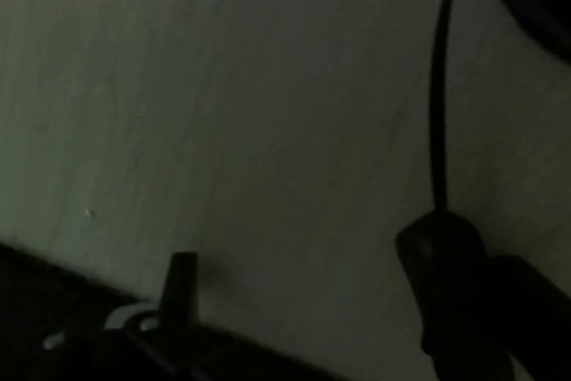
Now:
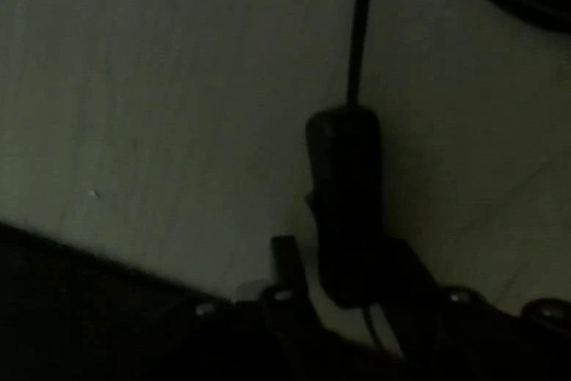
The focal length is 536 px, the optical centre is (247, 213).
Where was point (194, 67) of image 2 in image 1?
[207, 86]
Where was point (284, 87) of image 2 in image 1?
[302, 114]
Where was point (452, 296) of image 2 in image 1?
on the gripper
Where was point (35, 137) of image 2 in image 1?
[28, 150]
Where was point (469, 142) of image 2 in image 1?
[495, 185]
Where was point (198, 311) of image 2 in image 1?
on the gripper
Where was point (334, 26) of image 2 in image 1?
[361, 53]
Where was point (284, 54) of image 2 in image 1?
[304, 79]
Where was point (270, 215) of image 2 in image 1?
[277, 247]
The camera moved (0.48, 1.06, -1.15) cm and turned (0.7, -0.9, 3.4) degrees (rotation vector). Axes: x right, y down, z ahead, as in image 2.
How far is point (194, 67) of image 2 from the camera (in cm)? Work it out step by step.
Match in image 1: (207, 86)
Lens distortion: small
Without the rotation = (207, 86) rotated by (-0.7, 0.9, -3.4) degrees = (208, 95)
Shift in y = 95 - 67 = 28 px
Pixels from centre = 95 - 213 = -118 px
Depth = (focal length · move down - pixels from centre · move ahead) / shift = (536 · 1.06 - (-118) · (-1.15)) / 28 = (568.16 - 135.7) / 28 = 432.46 / 28 = 15.4 cm
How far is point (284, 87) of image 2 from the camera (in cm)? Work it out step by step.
Match in image 1: (302, 114)
Lens distortion: small
Without the rotation = (302, 114) rotated by (-0.7, 0.9, -3.4) degrees = (305, 117)
Shift in y = 117 - 87 = 30 px
Pixels from centre = 117 - 213 = -96 px
Depth = (focal length · move down - pixels from centre · move ahead) / shift = (536 · 1.06 - (-96) · (-1.15)) / 30 = (568.16 - 110.4) / 30 = 457.76 / 30 = 15.3 cm
